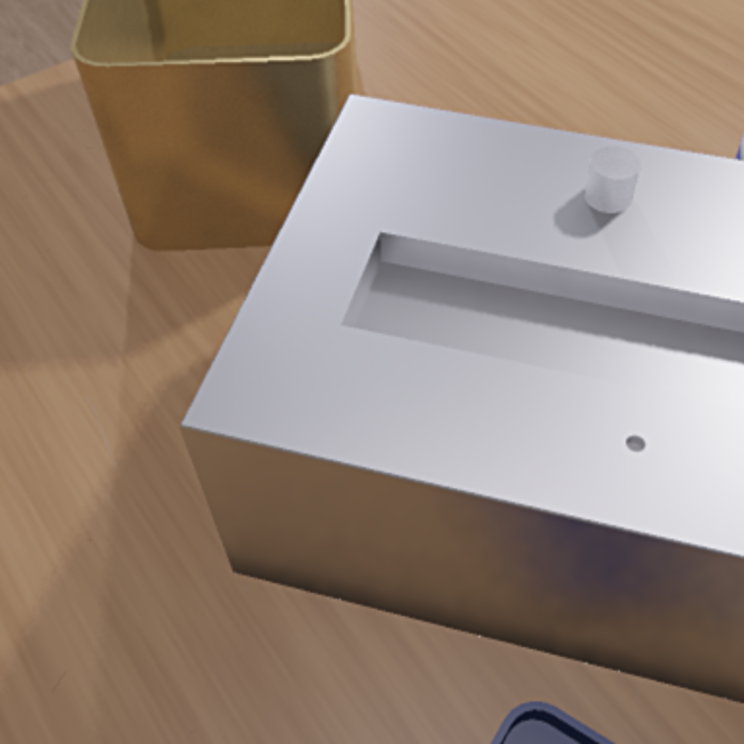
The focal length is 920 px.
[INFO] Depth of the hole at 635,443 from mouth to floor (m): 0.003
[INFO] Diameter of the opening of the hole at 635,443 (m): 0.005
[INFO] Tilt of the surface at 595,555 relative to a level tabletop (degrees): 90
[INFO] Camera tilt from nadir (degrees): 37
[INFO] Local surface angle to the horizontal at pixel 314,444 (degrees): 1
